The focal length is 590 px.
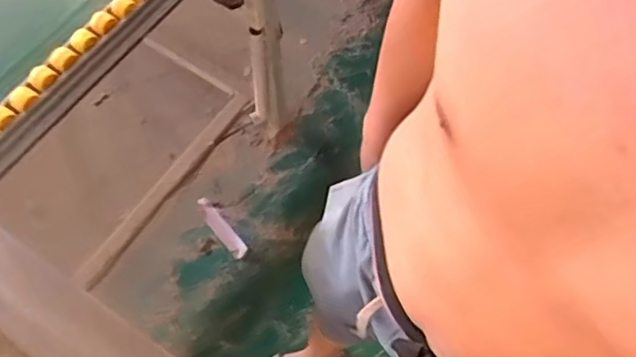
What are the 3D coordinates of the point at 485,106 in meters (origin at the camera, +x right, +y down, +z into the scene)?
(0.090, -0.039, 0.318)

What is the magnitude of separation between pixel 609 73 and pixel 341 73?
165.9cm

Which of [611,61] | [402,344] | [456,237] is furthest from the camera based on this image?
[402,344]

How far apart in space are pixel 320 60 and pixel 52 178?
0.867 m

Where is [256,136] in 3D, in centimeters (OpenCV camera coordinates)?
(-18.0, -12.4, 173.9)

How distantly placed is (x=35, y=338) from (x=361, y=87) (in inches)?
55.68

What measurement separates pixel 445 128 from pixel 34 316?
1.546 feet

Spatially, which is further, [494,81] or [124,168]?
[124,168]

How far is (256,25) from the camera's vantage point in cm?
127.9

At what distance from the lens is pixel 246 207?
5.429 feet

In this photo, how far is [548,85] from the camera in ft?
0.909

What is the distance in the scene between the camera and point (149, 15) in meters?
0.863

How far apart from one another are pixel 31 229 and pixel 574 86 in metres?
1.552

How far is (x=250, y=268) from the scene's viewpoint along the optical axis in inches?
62.69

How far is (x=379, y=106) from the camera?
63.7 centimetres

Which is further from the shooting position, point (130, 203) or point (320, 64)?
point (320, 64)

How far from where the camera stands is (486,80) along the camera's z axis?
0.310 metres

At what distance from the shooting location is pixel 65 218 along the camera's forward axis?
1.590 m

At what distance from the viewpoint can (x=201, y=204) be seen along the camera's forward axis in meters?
1.670

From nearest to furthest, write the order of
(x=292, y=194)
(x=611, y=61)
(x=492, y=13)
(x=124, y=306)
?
(x=611, y=61) → (x=492, y=13) → (x=124, y=306) → (x=292, y=194)

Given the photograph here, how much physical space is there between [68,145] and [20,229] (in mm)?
282

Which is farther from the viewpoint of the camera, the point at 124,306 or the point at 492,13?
the point at 124,306

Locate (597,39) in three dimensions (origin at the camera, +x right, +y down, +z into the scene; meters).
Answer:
(0.118, -0.058, 0.249)
